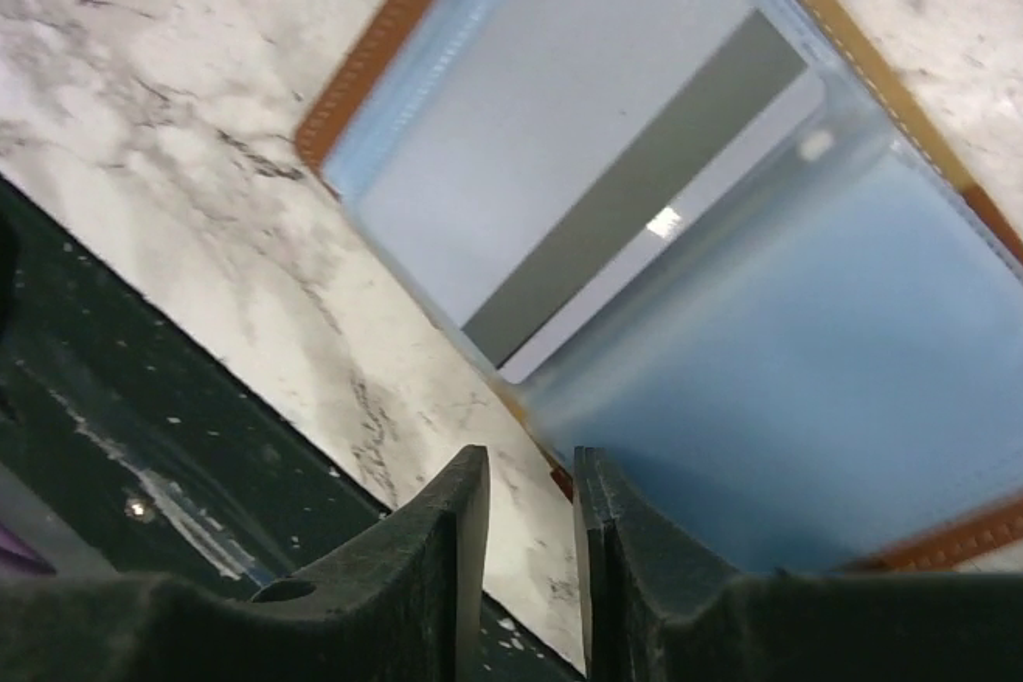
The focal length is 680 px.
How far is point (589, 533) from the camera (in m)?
0.103
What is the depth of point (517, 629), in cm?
19.2
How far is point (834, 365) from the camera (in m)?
0.120
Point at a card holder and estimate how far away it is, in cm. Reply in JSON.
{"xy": [657, 190], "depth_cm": 12.6}
